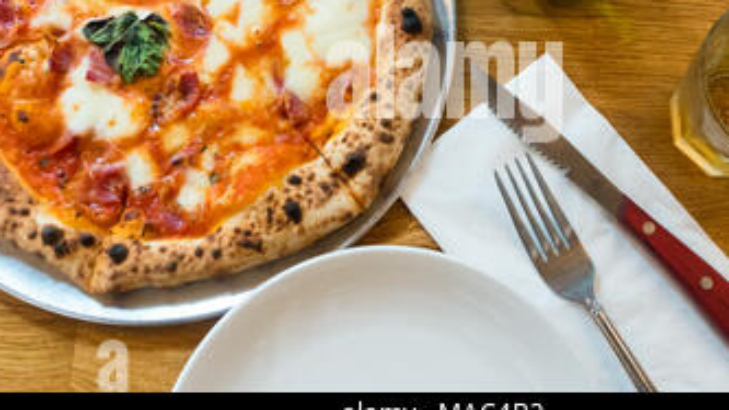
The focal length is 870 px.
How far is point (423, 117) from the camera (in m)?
0.48
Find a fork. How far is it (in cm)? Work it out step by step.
Pixel: (561, 255)
Edges: (506, 165), (644, 391)
Apparent span = sqrt((644 - 506)^2 + (391 - 165)^2) = 265 px
Actual span ≈ 14.0 cm
Depth = focal length * actual span / apparent span = 870 * 14.0 / 265 = 46.0 cm
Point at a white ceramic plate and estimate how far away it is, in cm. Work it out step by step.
Pixel: (386, 329)
Edges: (211, 334), (570, 347)
Apparent span = sqrt((570 - 211)^2 + (347 - 334)^2) = 359 px
Actual span ≈ 17.4 cm
Depth = focal length * actual span / apparent span = 870 * 17.4 / 359 = 42.2 cm
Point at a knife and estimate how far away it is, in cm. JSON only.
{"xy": [640, 226], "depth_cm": 45.9}
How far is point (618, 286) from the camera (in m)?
0.46
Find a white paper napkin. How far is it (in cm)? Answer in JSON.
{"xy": [614, 253], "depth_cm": 46.8}
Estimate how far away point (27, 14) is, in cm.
49.8
